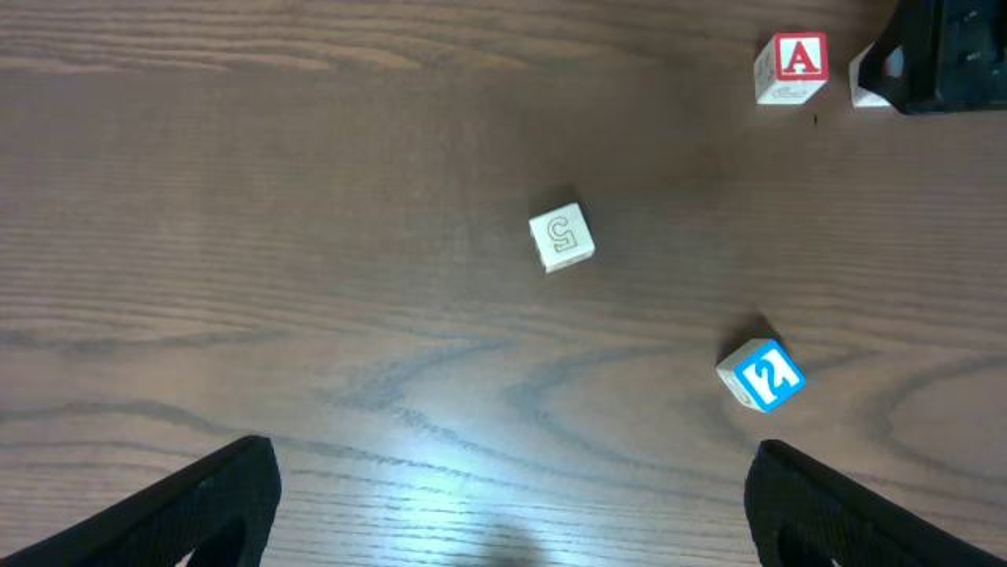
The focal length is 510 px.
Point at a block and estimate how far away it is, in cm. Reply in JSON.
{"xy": [564, 243], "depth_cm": 29.2}
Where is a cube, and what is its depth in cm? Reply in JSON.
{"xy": [792, 62], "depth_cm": 29.3}
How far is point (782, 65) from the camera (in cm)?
29.4
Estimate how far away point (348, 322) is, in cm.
32.8
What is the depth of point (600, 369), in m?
0.31
